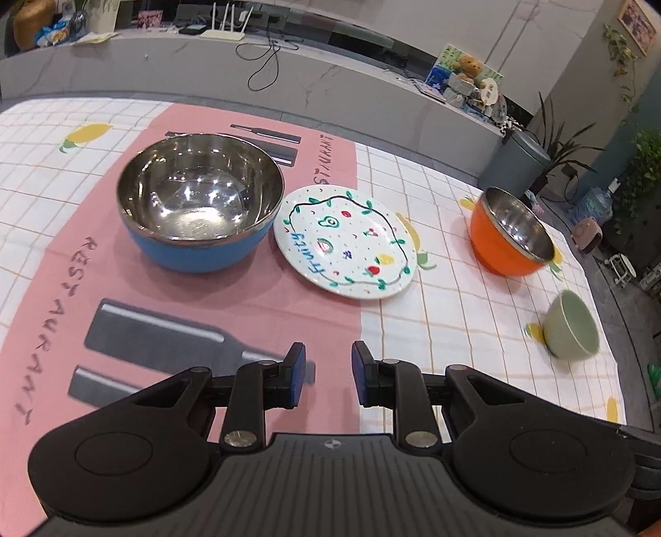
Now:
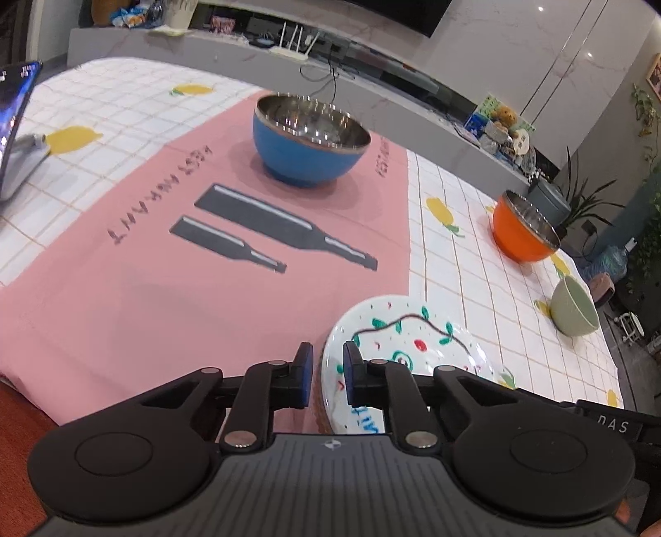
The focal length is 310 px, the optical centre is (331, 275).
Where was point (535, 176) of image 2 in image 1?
[508, 125]
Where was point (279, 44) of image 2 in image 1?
[211, 27]
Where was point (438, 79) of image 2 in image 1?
[390, 36]
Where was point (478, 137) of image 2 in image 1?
[442, 92]
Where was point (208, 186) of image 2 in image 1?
[96, 308]
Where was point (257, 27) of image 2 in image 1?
[186, 13]
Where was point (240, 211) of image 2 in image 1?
[134, 341]
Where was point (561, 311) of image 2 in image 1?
[556, 336]
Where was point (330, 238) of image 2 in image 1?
[249, 350]
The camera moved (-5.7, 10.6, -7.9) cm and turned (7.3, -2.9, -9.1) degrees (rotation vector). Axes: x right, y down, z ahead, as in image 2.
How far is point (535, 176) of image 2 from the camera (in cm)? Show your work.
Match in image 1: (508, 125)
Lens distortion: too large to triangulate
Depth ≈ 149.8 cm
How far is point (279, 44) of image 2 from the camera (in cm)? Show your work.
Match in image 1: (211, 27)
Lens distortion: too large to triangulate
Depth ≈ 128.8 cm
